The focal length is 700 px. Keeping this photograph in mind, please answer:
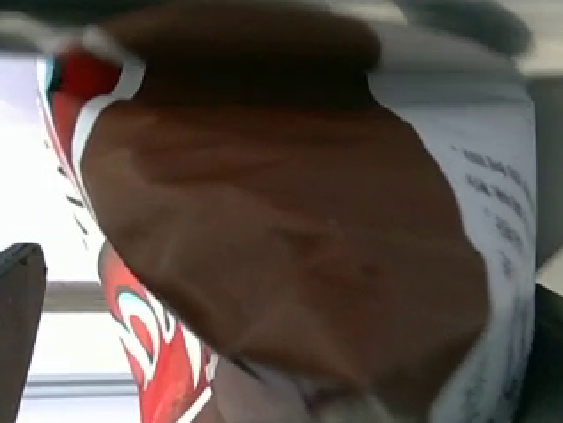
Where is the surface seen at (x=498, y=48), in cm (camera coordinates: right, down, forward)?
(2.8, -2.1, 9.1)

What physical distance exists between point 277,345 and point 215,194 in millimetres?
20

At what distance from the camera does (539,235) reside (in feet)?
0.42

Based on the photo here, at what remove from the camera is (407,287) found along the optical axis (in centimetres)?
8.7

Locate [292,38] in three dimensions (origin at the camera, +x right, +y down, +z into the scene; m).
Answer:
(0.001, -0.022, 0.086)

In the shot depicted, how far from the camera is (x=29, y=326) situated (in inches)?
5.44

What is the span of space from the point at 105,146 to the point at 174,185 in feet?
0.04

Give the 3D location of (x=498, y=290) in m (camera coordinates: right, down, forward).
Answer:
(0.028, 0.010, 0.092)

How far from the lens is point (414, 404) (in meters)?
0.08

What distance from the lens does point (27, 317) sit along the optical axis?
13.8 centimetres

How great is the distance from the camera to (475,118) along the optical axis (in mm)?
99

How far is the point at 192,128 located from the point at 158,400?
0.04 metres

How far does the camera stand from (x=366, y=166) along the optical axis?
9.3 cm

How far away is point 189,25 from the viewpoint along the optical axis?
82 mm

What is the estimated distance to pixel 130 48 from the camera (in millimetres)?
85

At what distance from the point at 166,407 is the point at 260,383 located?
0.02 metres

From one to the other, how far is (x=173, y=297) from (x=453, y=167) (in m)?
0.04

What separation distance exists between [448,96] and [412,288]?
0.097 feet
